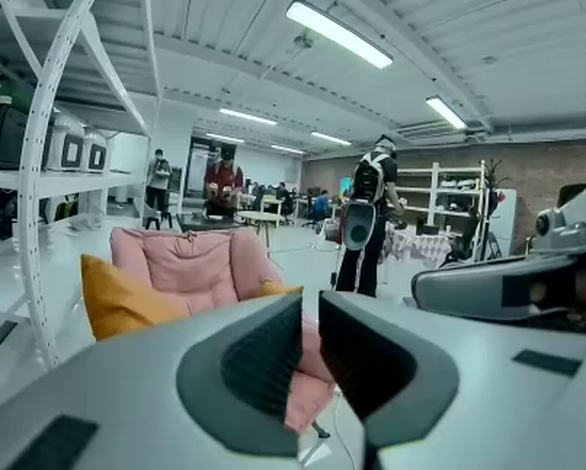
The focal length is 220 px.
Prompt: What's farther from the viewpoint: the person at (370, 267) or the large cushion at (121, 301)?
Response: the person

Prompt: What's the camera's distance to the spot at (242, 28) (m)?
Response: 1.83 meters

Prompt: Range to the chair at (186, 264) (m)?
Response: 0.85 meters

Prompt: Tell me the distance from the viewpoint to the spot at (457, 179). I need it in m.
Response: 3.53 meters

